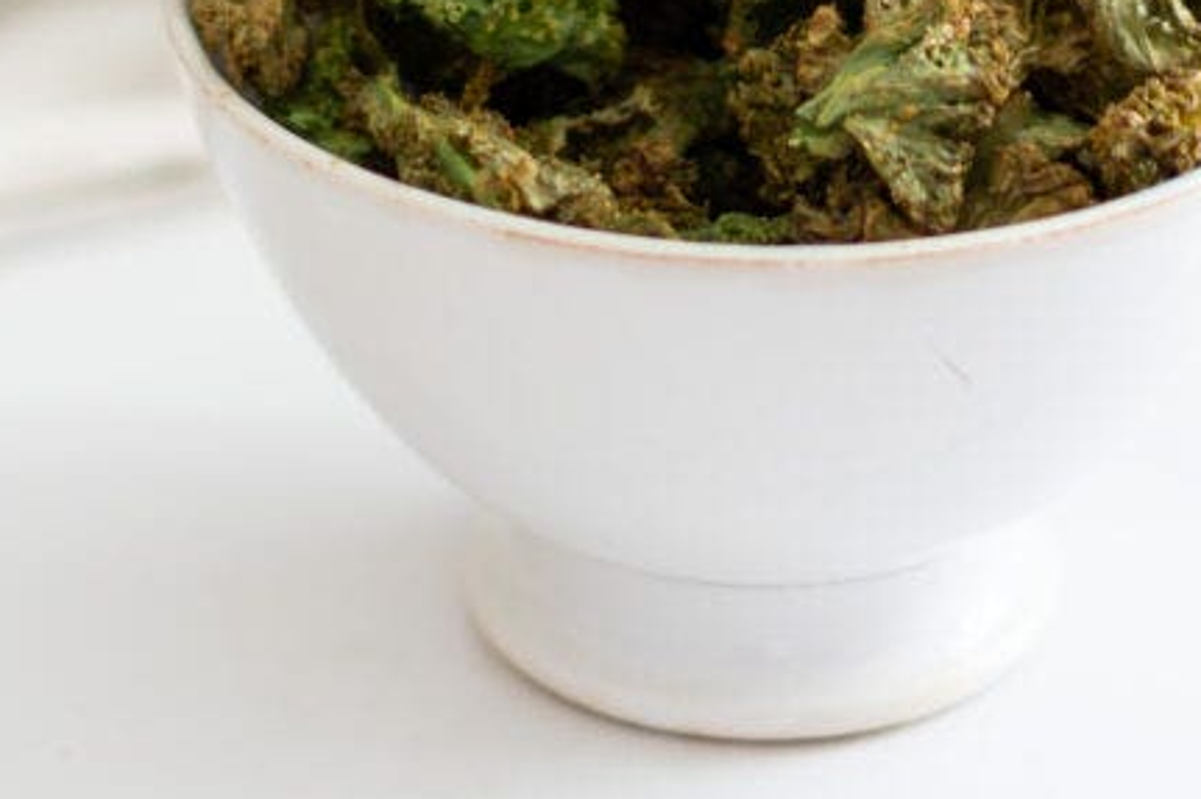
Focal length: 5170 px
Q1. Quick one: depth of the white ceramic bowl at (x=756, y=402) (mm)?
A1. 617 millimeters

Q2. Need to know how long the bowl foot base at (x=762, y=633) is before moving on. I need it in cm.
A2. 7.2 centimeters

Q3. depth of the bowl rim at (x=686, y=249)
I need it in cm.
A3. 60.4 centimeters

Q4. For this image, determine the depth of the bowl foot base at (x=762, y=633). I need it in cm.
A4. 67.0 centimeters

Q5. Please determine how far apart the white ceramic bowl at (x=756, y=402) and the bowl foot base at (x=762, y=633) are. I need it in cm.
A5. 6.5 centimeters

